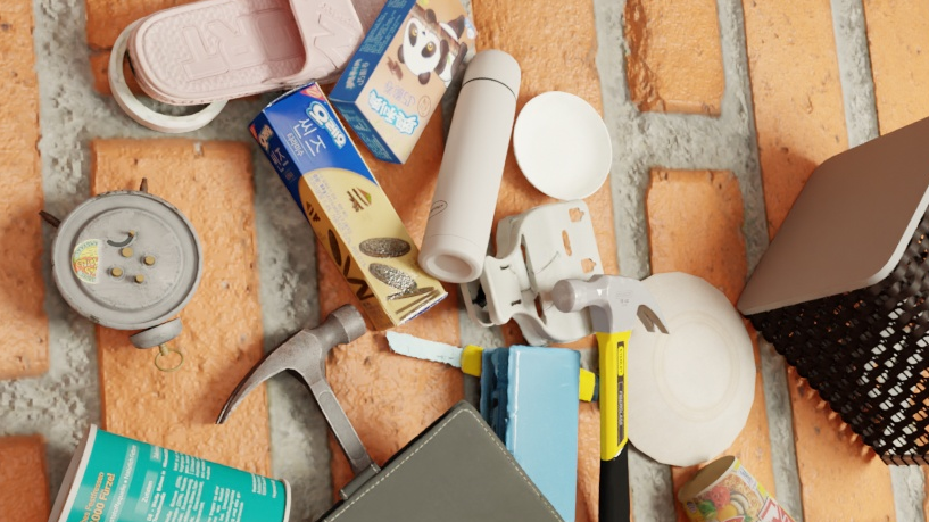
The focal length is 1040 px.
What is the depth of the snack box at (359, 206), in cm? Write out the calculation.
Edge pixels: (277, 97), (416, 317)
Actual size parallel to the image plane ≈ 21.4 cm
Size in the image = √((416 − 277)² + (317 − 97)²) = 260 px
Depth = focal length × actual size / size in the image = 1040 × 21.4 / 260 = 85.6 cm
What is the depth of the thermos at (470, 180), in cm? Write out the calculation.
Edge pixels: (501, 50), (446, 281)
Actual size parallel to the image plane ≈ 20.4 cm
Size in the image = √((501 − 446)² + (281 − 50)²) = 237 px
Depth = focal length × actual size / size in the image = 1040 × 20.4 / 237 = 89.5 cm
